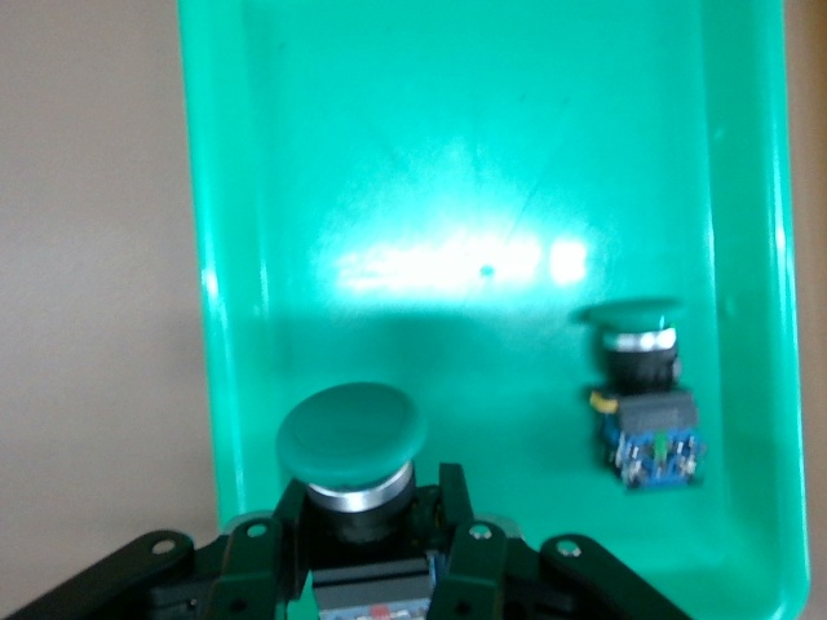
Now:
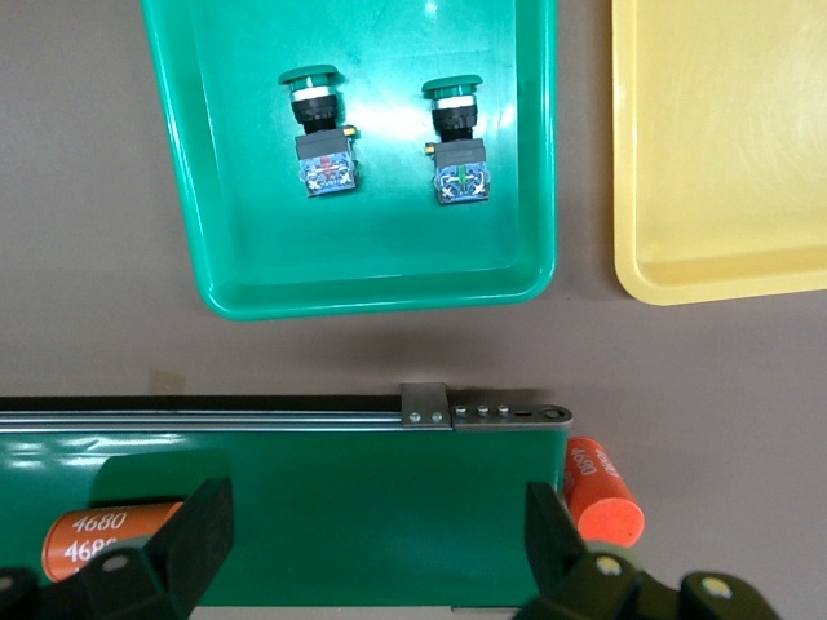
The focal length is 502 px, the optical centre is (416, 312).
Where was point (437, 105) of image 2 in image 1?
[618, 341]
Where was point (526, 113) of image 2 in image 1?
[737, 345]
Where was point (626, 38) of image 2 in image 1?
out of view
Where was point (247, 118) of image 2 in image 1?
[323, 348]
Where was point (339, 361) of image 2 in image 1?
out of view
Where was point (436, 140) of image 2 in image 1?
[597, 382]
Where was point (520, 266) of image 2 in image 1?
[736, 570]
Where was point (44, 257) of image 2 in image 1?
out of view
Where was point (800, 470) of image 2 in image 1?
out of view
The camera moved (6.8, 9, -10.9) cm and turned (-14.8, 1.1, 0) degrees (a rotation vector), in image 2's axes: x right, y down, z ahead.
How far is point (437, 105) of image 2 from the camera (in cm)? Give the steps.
Same point in image 1: (618, 341)
Lens distortion: small
With the camera's turn undone = (618, 341) rotated by (14.8, -1.1, 0) degrees = (610, 210)
Parallax in x = 610 - 437 = 173 px
Pixels from centre = 610 - 416 = 194 px
Depth = (focal length × move right - pixels from centre × move ahead) / parallax = (502 × 6.8 - 194 × (-10.9)) / 173 = (3413.6 - (-2114.6)) / 173 = 5528.2 / 173 = 32.0 cm
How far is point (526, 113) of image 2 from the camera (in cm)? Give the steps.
Same point in image 1: (737, 345)
Lens distortion: small
With the camera's turn undone = (737, 345) rotated by (14.8, -1.1, 0) degrees = (729, 214)
Parallax in x = 729 - 526 = 203 px
Pixels from centre = 729 - 416 = 313 px
Depth = (focal length × move right - pixels from centre × move ahead) / parallax = (502 × 6.8 - 313 × (-10.9)) / 203 = (3413.6 - (-3411.7)) / 203 = 6825.3 / 203 = 33.6 cm
